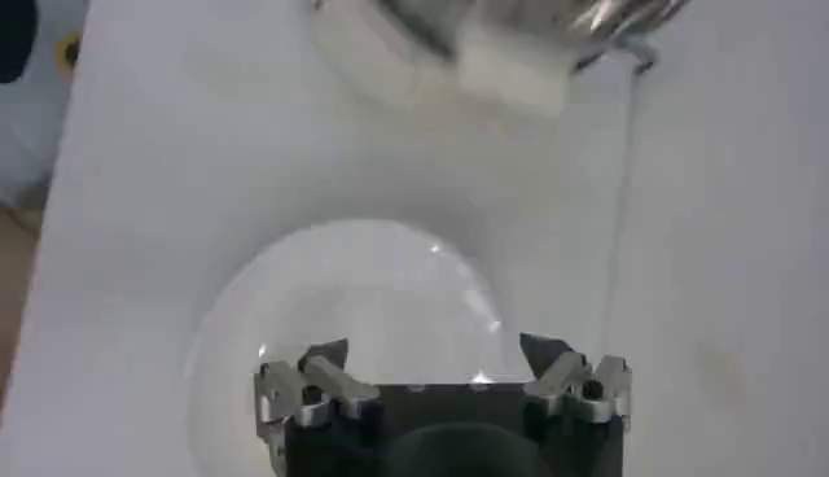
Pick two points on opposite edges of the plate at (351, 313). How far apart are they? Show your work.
Real size ≈ 29.2 cm
Edge pixels: (183, 386), (481, 281)
Size in the image = sqrt((481 - 183)^2 + (386 - 281)^2) = 316 px
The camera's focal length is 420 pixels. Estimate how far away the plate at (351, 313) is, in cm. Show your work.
Depth = focal length * real size / size in the image = 420 * 29.2 / 316 = 38.8 cm
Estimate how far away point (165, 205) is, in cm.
35.8
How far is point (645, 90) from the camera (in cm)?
55.4
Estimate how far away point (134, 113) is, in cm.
35.0
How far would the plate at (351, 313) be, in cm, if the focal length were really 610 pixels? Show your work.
Depth = focal length * real size / size in the image = 610 * 29.2 / 316 = 56.4 cm
